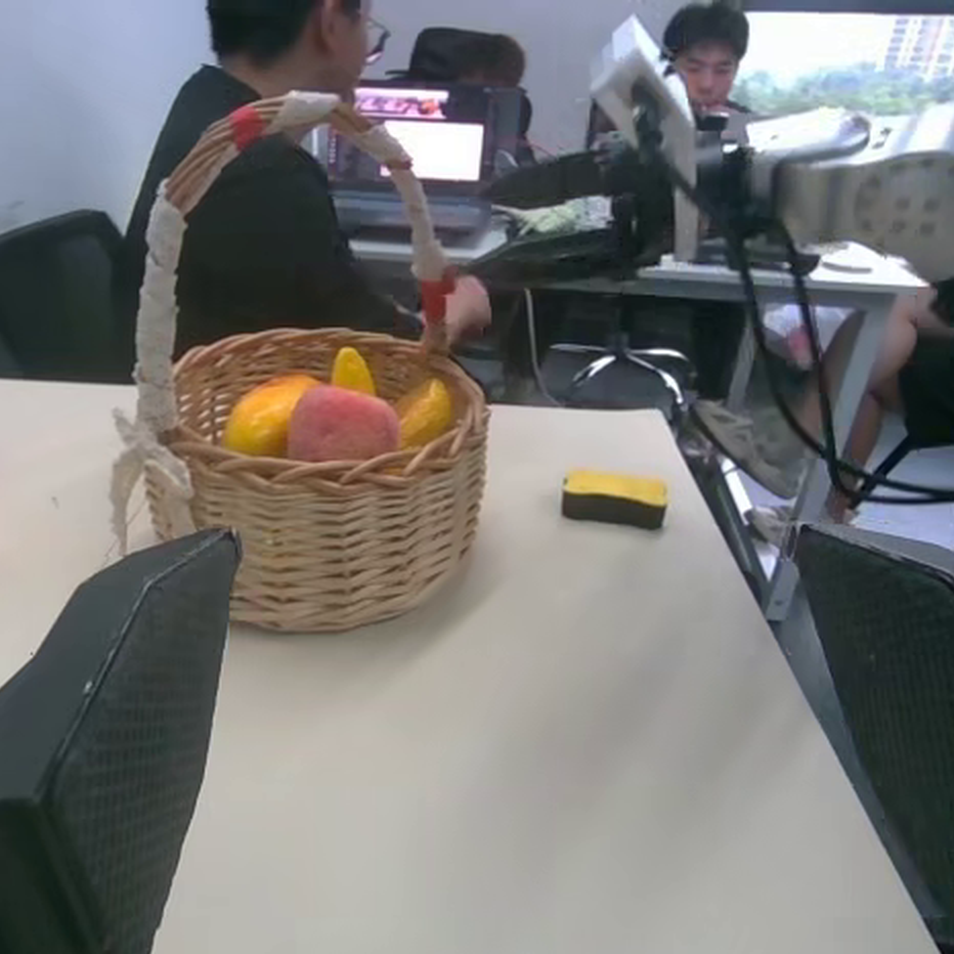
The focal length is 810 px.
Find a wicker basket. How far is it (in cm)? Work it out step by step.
Location: (351, 543)
Edges: (284, 630), (335, 100)
Size in the image = sqrt((335 - 284)^2 + (630 - 100)^2) = 532 px
True size: about 25.6 cm
Depth = focal length * true size / size in the image = 810 * 25.6 / 532 = 39.0 cm
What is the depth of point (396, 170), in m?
0.390
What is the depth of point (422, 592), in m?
0.461
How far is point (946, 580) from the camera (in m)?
0.074
